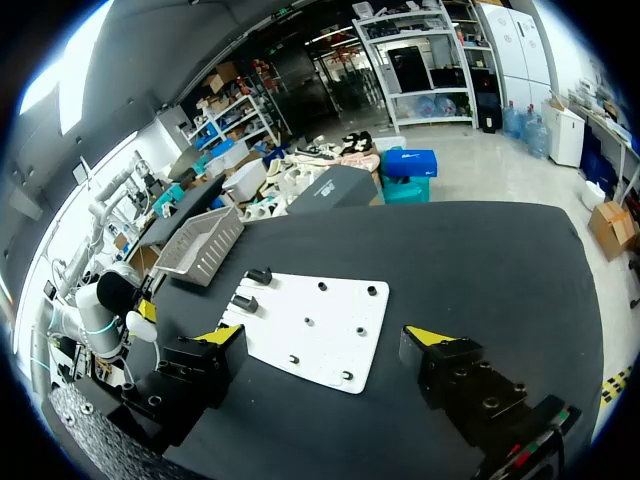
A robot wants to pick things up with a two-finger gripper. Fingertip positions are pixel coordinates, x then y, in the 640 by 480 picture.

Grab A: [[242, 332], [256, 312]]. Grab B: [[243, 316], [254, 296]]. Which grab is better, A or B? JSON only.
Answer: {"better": "B", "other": "finger_hits_object"}

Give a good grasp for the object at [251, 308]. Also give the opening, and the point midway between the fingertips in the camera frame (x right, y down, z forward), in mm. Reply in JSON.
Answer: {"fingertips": [[231, 309], [268, 305]], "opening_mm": 90, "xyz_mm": [-136, 102, 354]}

